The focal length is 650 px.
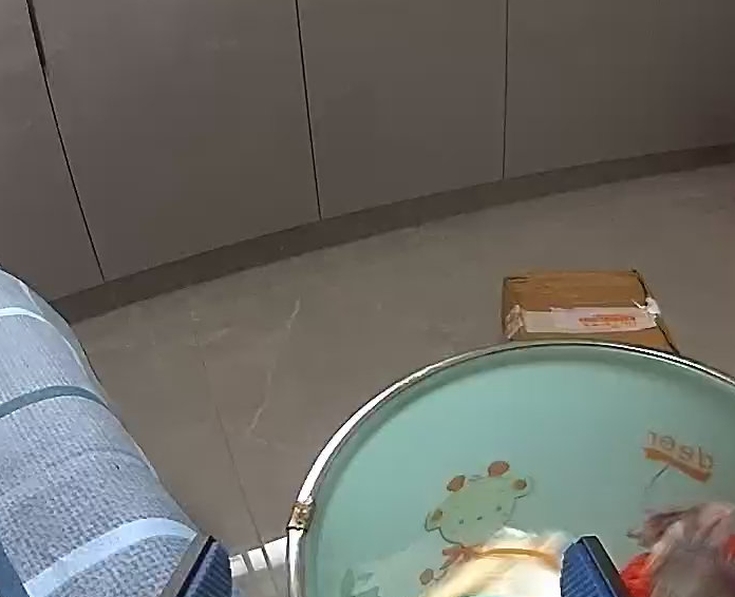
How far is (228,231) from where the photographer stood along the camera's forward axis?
1.19 meters

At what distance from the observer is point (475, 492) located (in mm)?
313

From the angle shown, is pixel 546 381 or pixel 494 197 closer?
pixel 546 381

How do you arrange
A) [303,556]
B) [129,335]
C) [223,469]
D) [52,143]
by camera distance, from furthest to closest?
[129,335] > [52,143] > [223,469] > [303,556]

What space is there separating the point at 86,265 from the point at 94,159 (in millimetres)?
202

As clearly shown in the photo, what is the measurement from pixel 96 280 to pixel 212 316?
23.1cm

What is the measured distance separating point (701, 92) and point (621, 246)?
528mm

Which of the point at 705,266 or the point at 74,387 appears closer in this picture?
the point at 74,387

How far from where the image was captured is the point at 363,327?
3.656 ft

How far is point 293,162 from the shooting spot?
3.821 ft

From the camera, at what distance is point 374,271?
1.24 m

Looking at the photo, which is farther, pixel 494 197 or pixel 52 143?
pixel 494 197

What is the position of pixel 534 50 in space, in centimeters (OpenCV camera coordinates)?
(32.5, -50.4, 120.9)

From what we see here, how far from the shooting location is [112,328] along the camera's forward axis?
1.17 m

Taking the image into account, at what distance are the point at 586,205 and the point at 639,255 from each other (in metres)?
0.22

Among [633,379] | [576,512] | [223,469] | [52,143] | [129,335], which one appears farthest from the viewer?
[129,335]

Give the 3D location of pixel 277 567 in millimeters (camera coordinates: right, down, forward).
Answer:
(-113, 327, 746)

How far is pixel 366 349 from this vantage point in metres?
1.07

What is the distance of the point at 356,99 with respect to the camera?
1.14m

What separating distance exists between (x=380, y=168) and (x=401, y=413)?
1021 millimetres

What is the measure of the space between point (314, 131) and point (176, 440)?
583mm

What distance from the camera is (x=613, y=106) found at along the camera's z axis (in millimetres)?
1348

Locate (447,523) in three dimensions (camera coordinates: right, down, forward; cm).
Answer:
(4.0, 11.3, 31.4)
